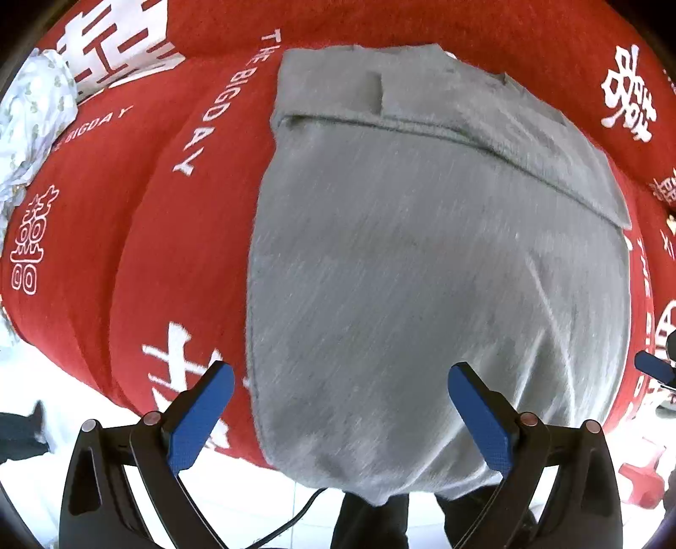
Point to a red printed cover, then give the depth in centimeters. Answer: (127, 236), 21 centimetres
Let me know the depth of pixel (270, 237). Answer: 17 centimetres
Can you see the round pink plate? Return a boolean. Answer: false
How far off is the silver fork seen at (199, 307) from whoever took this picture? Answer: I don't see the silver fork anywhere in the frame.
